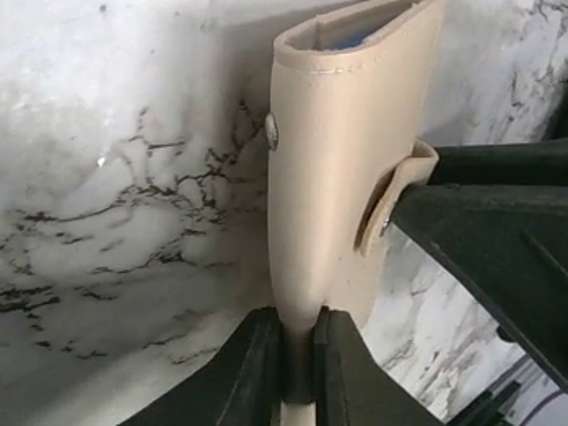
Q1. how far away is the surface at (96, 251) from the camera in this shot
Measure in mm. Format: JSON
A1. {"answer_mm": 119}

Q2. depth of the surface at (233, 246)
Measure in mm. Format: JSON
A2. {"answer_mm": 152}

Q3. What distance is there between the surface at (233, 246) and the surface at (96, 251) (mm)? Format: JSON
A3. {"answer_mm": 40}

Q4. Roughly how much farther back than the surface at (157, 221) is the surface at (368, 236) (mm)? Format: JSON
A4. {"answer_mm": 31}

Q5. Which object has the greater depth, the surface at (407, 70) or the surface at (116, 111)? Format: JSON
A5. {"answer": "surface at (407, 70)"}

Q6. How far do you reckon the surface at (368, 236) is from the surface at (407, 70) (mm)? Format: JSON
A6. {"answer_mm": 41}

